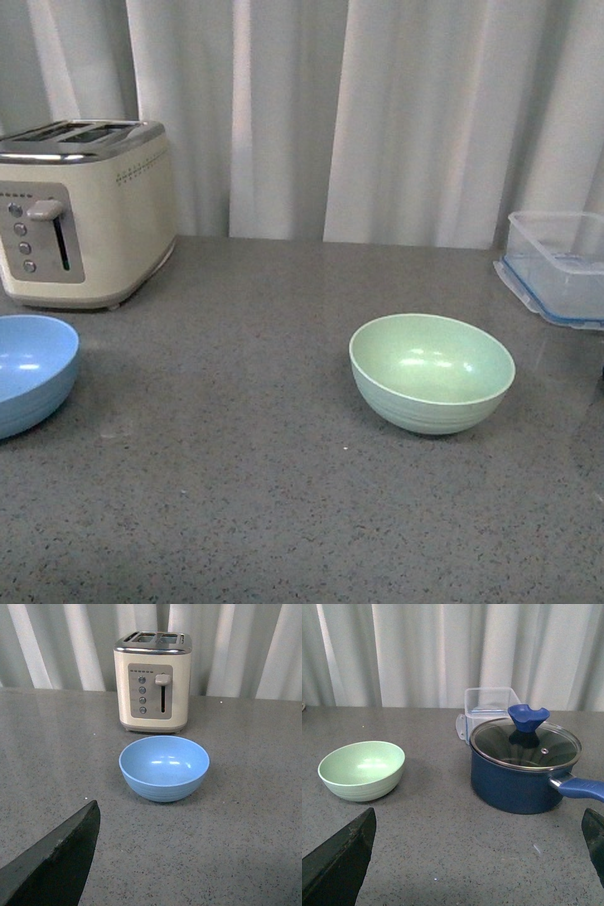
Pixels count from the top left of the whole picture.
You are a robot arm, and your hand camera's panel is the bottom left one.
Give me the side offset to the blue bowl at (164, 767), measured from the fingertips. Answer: 3.5 cm to the left
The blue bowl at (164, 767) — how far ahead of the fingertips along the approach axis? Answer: 29.6 cm
